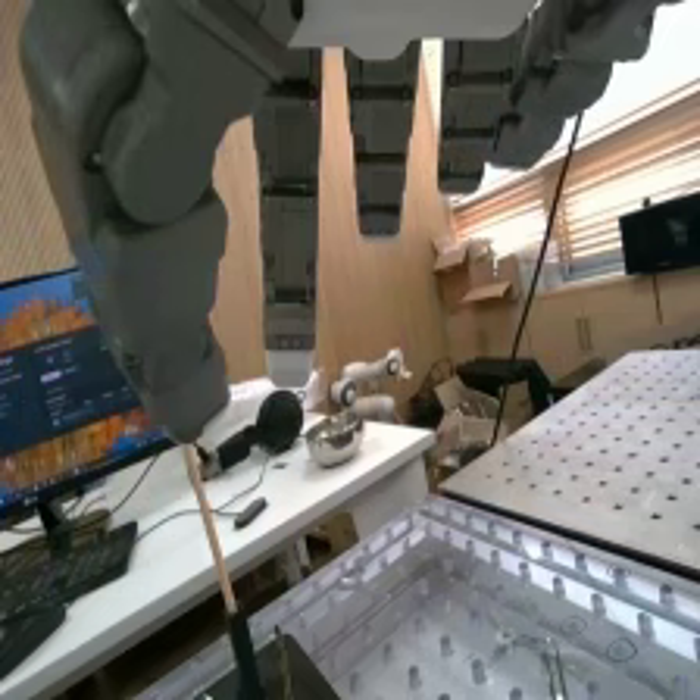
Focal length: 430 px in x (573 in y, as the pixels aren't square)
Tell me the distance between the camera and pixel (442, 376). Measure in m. About 3.49 metres from the camera.
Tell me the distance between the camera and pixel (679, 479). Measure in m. About 0.32 metres from the camera.
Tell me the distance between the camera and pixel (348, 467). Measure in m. About 0.76 metres from the camera.
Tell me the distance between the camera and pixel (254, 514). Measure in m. About 0.69 metres from the camera.
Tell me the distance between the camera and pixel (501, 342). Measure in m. About 3.12 metres from the camera.
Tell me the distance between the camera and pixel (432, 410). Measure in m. About 3.29 metres from the camera.
